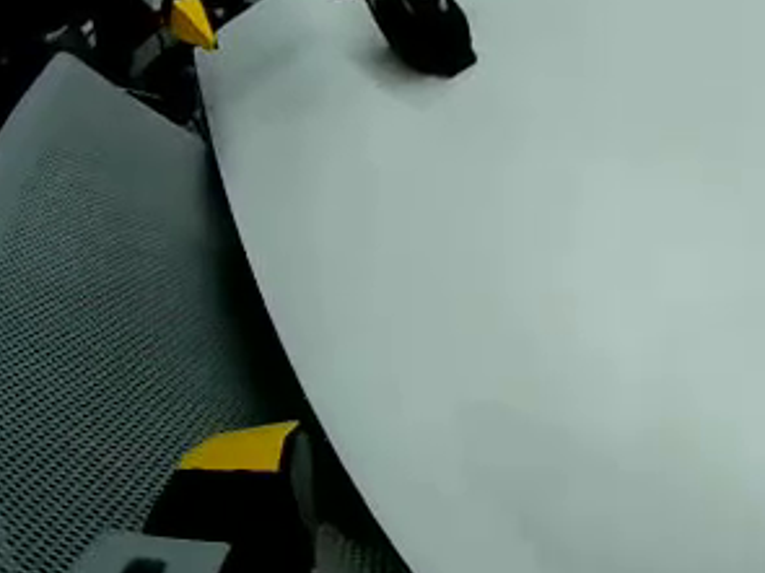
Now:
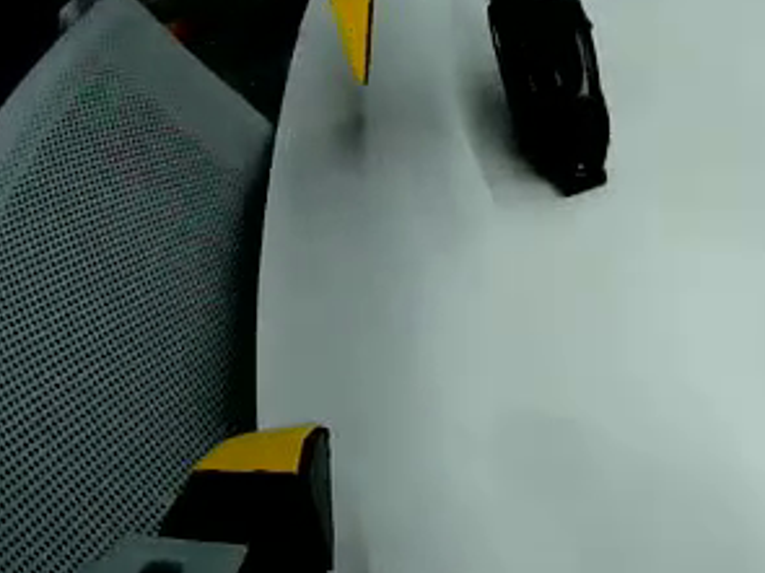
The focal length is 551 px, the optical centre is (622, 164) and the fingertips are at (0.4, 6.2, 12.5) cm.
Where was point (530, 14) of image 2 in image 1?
out of view
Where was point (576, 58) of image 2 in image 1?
out of view
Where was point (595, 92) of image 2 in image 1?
[451, 4]
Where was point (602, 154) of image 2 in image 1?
[468, 44]
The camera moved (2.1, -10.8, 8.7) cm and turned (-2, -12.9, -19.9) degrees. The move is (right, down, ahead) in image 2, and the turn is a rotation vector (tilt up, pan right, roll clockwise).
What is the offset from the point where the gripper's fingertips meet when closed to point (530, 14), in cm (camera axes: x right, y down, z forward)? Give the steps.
In image 1: out of view, so can't triangulate
Depth ≈ 25.8 cm
Right of the camera ≈ -4.5 cm
Down from the camera ≈ -7.3 cm
From the fingertips = (right, down, depth) - fingertips = (-4.5, -7.3, 25.8) - (0.4, 6.2, 12.5) = (-4.9, -13.5, 13.3) cm
Would the fingertips close on that exact spot? no
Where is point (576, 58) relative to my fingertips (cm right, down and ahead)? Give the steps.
In image 1: out of view, so can't triangulate
Depth ≈ 25.7 cm
Right of the camera = (x - centre x) × depth / focal length = (576 - 622) × 25.7 / 551 = -2.1 cm
Down from the camera = (y - centre y) × depth / focal length = (58 - 164) × 25.7 / 551 = -4.9 cm
From the fingertips = (right, down, depth) - fingertips = (-2.1, -4.9, 25.7) - (0.4, 6.2, 12.5) = (-2.5, -11.1, 13.2) cm
Would the fingertips close on that exact spot? no
